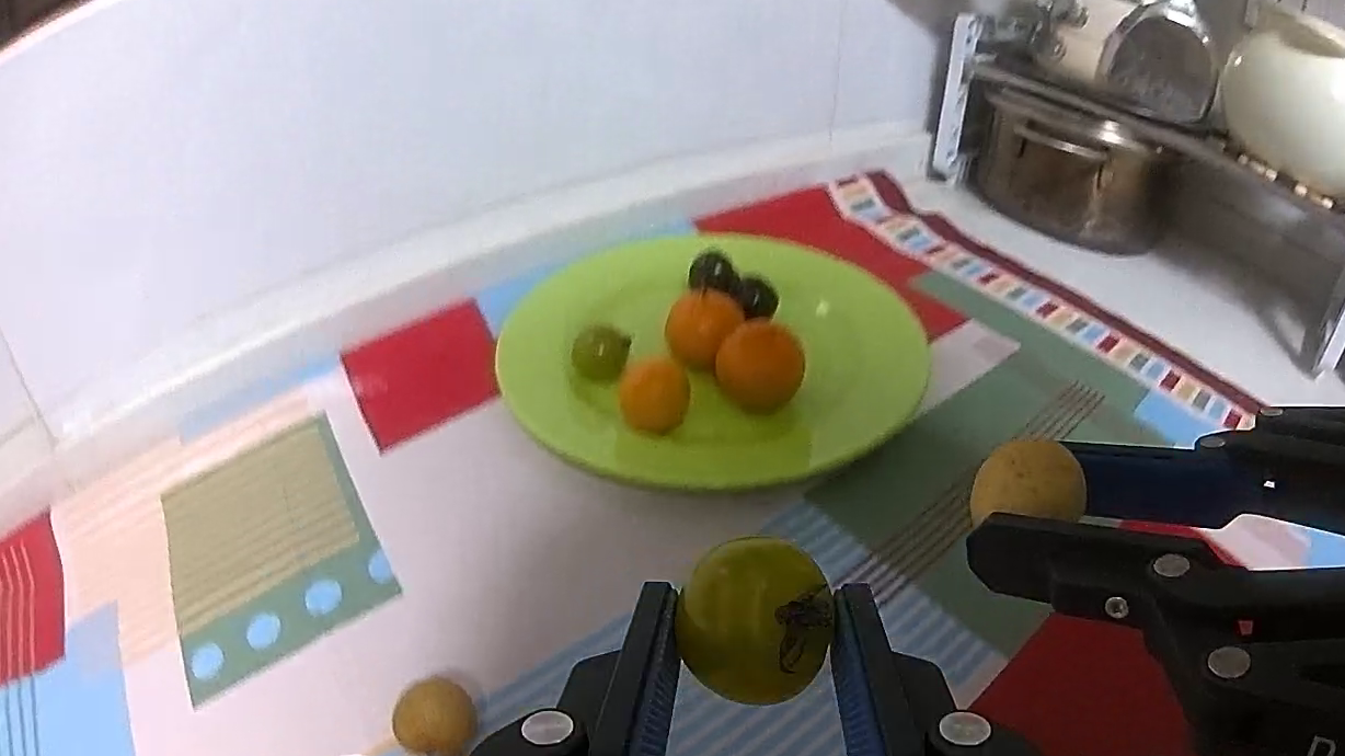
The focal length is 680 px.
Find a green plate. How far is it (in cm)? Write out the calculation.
Position in the image: (869, 363)
Edge pixels: (496, 362), (929, 362)
Size in the image = 929 - 496 = 433 px
Real size ≈ 20.9 cm
Distance = focal length × real size / size in the image = 680 × 20.9 / 433 = 32.8 cm
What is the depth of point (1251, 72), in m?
0.333
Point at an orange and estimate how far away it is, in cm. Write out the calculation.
Position in the image: (759, 367)
Edge pixels: (732, 401), (789, 330)
Size in the image = √((789 - 732)² + (401 - 330)²) = 91 px
Real size ≈ 4.1 cm
Distance = focal length × real size / size in the image = 680 × 4.1 / 91 = 30.6 cm
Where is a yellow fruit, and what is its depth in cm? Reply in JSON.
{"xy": [1026, 476], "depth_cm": 14.1}
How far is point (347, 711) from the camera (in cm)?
18.6
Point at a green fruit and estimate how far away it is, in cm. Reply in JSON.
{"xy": [753, 609], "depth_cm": 10.4}
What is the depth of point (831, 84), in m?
0.471
